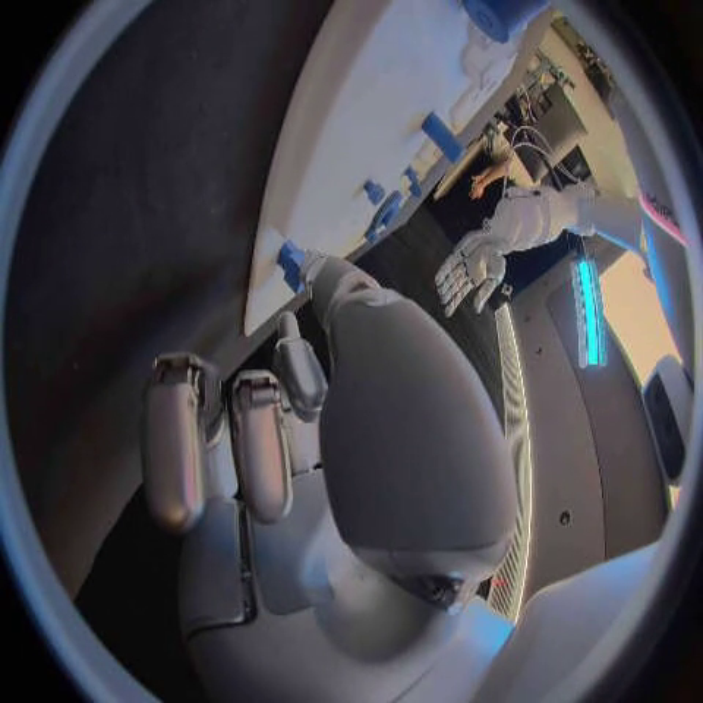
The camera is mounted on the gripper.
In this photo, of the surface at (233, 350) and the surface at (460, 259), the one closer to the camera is the surface at (233, 350).
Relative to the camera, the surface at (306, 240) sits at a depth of one hundred thirty-eight millimetres.
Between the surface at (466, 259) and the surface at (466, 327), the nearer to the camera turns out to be the surface at (466, 259).
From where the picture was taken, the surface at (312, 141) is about sixty-one millimetres away.
